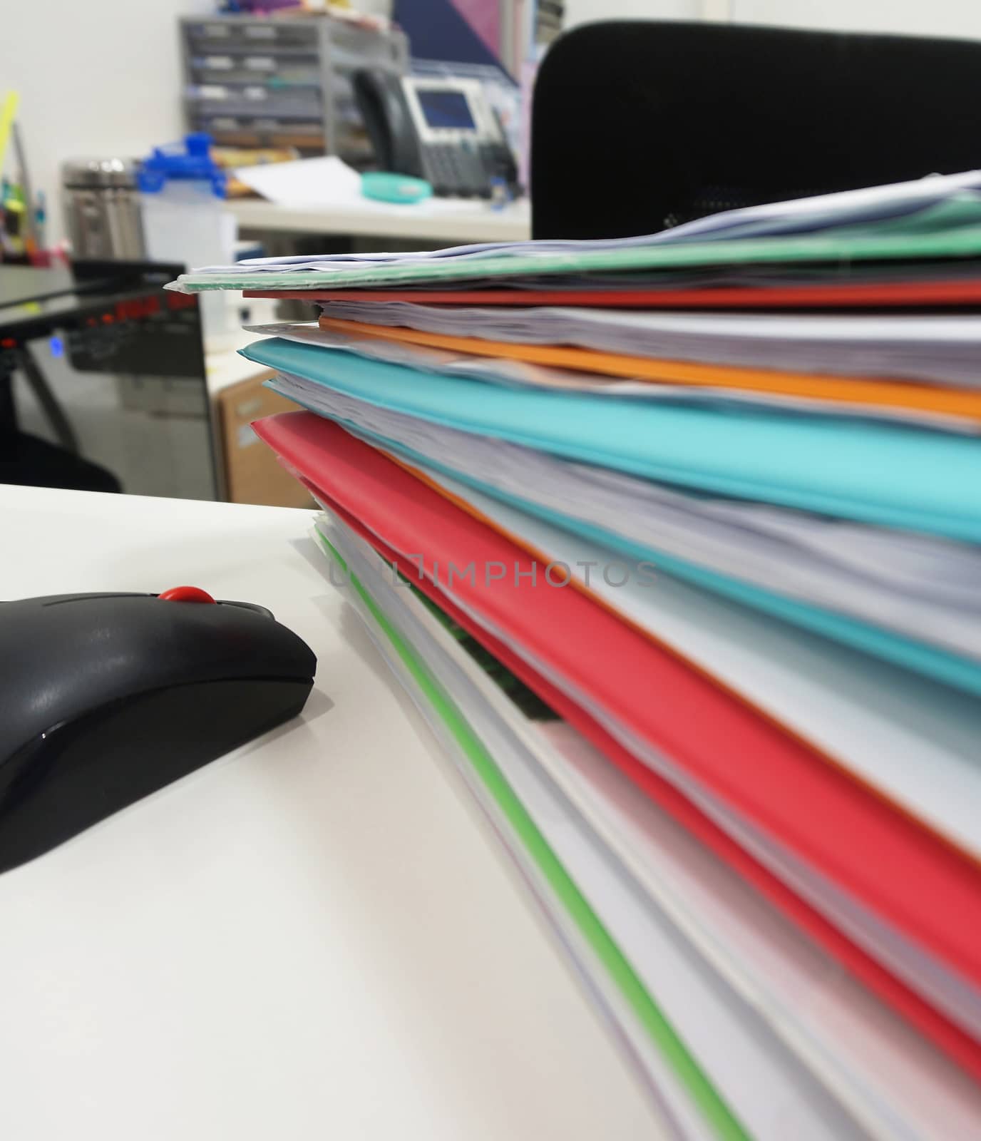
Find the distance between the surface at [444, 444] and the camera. 652 mm
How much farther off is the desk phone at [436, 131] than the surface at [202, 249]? 327 mm
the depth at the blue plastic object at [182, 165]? 1458 mm
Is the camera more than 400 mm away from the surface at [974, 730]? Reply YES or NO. YES
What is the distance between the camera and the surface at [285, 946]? 615 mm
